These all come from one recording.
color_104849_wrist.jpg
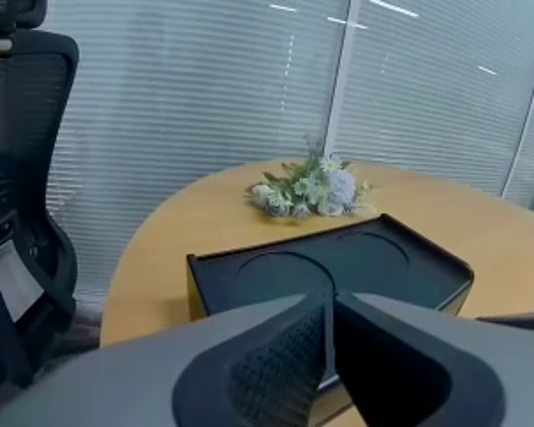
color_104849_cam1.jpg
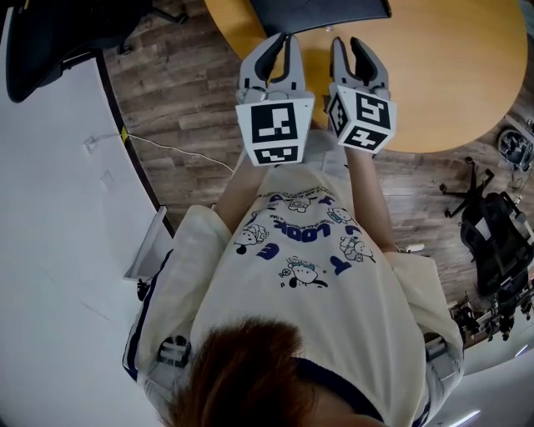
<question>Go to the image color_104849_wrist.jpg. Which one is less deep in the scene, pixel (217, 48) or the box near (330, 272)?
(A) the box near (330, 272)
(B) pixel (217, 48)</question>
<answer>(A)</answer>
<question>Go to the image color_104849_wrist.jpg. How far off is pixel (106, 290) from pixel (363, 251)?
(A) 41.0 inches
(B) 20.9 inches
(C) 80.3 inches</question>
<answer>(A)</answer>
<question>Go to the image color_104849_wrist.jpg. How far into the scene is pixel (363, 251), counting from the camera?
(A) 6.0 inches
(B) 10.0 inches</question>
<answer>(B)</answer>
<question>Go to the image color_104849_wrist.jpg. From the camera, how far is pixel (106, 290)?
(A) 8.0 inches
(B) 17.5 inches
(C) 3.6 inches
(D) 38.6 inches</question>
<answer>(D)</answer>
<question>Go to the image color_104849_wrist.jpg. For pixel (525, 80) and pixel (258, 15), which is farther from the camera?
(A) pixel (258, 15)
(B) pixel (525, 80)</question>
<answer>(B)</answer>
